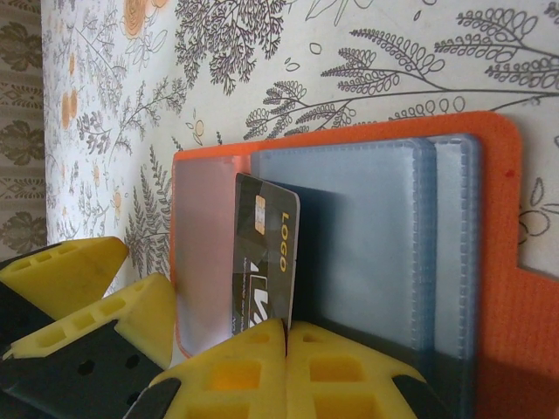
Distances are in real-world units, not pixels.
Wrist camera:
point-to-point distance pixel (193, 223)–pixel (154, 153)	6.4 cm
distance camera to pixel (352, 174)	8.4 cm
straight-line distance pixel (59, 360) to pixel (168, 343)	4.3 cm
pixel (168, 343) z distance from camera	15.1 cm
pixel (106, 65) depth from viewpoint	25.3 cm
